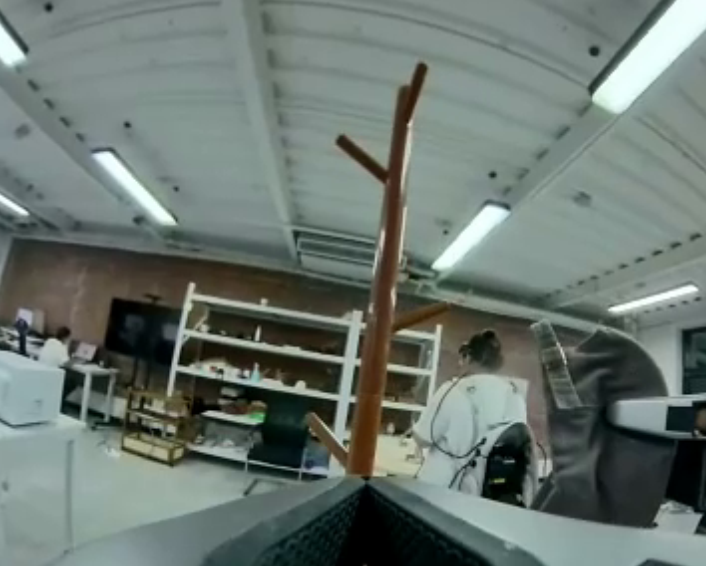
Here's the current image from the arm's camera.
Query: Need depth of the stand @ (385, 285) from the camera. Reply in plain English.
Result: Looks like 36 cm.
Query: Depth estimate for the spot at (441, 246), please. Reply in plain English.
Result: 340 cm, roughly.
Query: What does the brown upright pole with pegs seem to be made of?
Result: Wood
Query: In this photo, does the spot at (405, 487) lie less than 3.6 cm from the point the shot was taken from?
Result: No
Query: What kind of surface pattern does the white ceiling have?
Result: Ridges or corrugations
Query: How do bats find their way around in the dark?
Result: Many bats make high-pitched sounds and listen for the echoes.
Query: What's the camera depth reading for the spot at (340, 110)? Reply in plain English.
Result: That's 193 cm.
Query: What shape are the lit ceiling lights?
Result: Rectangular
